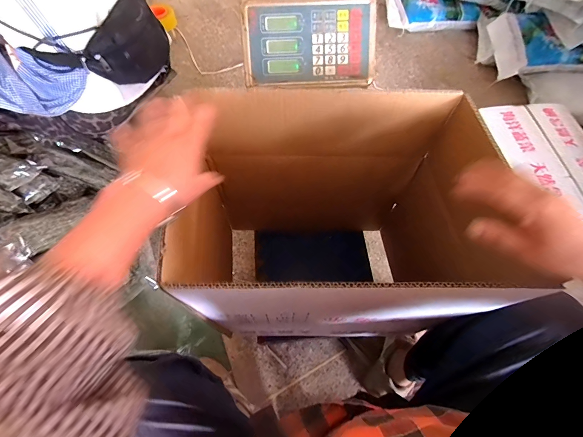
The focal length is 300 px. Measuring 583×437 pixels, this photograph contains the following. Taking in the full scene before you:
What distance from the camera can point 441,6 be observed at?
138.6 cm

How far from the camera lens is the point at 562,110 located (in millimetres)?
907

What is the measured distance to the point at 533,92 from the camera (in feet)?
3.85

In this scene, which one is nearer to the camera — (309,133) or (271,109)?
(271,109)

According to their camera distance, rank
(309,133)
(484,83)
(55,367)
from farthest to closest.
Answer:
(484,83) → (309,133) → (55,367)

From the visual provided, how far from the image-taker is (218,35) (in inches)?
53.08

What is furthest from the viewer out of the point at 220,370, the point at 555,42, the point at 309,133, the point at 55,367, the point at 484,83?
the point at 484,83

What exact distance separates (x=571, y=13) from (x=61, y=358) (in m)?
1.56

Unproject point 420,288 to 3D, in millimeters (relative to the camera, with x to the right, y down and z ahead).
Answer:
(126, 68, 297)

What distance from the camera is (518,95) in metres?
1.20

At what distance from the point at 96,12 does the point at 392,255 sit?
879mm

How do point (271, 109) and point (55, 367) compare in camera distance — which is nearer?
point (55, 367)

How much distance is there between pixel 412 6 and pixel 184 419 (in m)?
1.80

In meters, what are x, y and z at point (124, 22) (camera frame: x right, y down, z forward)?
(-0.378, -0.443, 0.680)

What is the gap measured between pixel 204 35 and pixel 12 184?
3.285ft

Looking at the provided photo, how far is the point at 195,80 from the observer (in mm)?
1212

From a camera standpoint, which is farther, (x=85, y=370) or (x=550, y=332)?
(x=550, y=332)

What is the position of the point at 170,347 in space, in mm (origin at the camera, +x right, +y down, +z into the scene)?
(-297, 318, 745)

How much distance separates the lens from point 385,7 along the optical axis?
144.6 centimetres

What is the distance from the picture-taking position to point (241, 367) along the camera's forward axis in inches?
28.71

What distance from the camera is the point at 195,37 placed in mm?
1341

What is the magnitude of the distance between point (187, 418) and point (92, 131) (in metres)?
0.77

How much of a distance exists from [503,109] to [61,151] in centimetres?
128.2
